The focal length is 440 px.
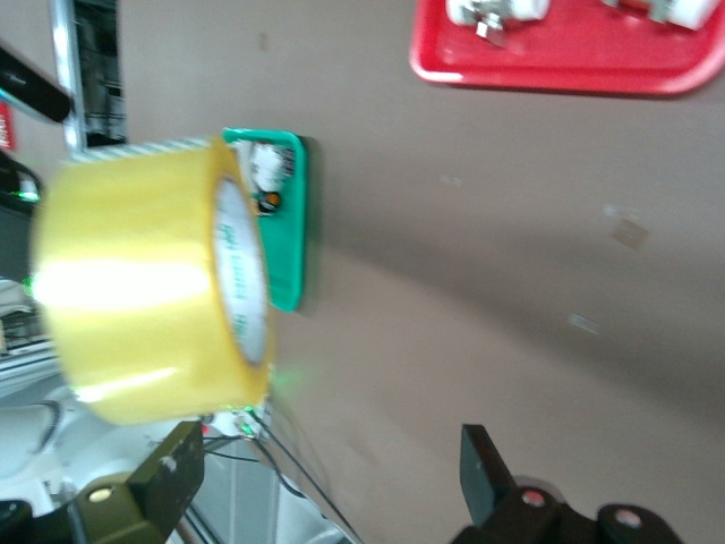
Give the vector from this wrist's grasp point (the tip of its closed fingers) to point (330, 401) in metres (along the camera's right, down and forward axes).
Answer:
(-0.058, 0.189, 0.689)

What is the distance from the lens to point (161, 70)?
1.10 metres

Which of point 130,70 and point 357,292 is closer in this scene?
point 357,292

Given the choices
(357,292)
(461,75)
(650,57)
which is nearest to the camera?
(650,57)

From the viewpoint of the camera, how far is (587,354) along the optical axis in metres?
0.51

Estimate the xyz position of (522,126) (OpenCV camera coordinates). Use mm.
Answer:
(184, -173, 510)

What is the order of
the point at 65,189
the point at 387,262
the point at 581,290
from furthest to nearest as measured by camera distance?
the point at 387,262 > the point at 581,290 > the point at 65,189

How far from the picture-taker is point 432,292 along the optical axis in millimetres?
642

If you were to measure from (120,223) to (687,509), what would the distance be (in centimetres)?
59.3

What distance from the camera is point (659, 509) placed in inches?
18.96

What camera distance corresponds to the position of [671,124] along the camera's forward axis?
1.361 ft

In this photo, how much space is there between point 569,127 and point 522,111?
5.8cm

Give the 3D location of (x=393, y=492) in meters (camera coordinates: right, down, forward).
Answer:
(0.050, 0.388, 0.774)

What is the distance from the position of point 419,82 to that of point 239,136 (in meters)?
0.42

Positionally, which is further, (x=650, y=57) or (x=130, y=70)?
(x=130, y=70)

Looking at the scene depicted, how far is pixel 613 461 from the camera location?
1.661 ft

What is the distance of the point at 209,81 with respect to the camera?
3.130 ft

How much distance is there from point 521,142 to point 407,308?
292 mm

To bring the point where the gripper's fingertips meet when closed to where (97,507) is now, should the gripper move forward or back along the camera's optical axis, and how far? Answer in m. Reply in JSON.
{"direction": "back", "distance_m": 0.063}

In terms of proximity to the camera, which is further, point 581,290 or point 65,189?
point 581,290

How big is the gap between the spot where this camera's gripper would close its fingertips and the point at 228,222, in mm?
115

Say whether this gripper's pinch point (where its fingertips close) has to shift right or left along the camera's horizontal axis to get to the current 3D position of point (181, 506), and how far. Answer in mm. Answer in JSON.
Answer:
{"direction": "left", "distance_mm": 45}

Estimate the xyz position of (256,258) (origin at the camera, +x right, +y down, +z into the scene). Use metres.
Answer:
(-0.060, -0.008, 0.240)

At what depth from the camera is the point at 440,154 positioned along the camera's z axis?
1.949 feet

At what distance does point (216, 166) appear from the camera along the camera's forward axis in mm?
180

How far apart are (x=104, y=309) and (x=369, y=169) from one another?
57.4 centimetres

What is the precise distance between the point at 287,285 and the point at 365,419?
296 millimetres
